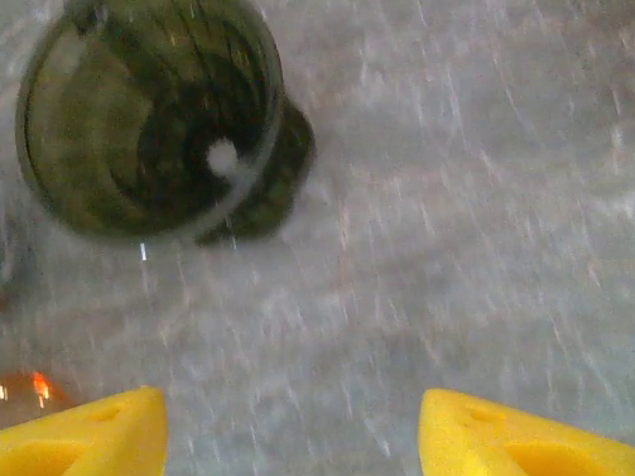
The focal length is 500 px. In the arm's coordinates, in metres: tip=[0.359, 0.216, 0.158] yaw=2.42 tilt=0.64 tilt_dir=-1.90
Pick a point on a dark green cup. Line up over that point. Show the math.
Dark green cup: pixel (162, 130)
Where the gripper would land: (375, 340)
Error right in the image ≈ -0.094 m
Error up in the image ≈ 0.098 m
Image right, in the arm's axes = (cos(yaw), sin(yaw)) = (cos(2.42), sin(2.42)) = (-0.751, 0.661)
Image up, in the arm's axes = (-sin(yaw), cos(yaw)) = (-0.661, -0.751)
Move = error right · image right + error up · image up = -0.094 · (-0.751, 0.661) + 0.098 · (-0.661, -0.751) = (0.006, -0.136) m
Goal = tip + move = (0.359, 0.216) + (0.006, -0.136) = (0.365, 0.080) m
Length of the move = √(0.006² + (-0.136)²) = 0.136 m
Already lined up (within 0.02 m)? 0.136 ≥ 0.02, so no
